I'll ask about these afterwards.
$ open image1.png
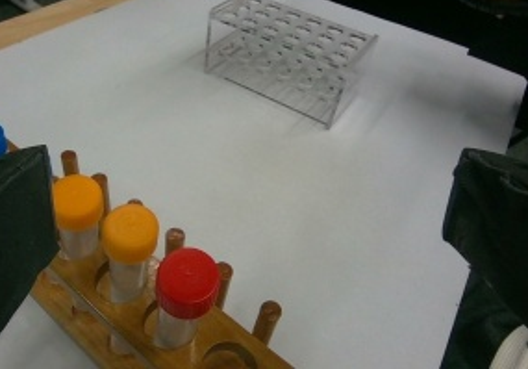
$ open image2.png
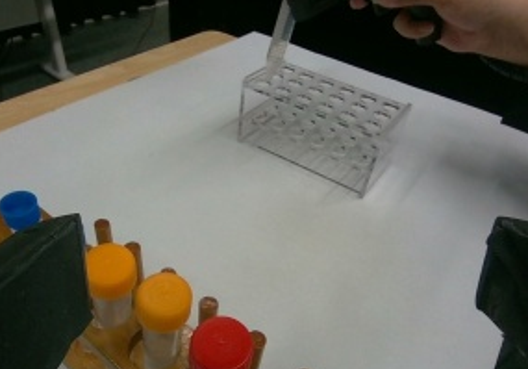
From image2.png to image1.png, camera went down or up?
Down.
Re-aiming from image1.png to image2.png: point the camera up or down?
Up.
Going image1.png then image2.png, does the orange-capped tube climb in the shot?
No.
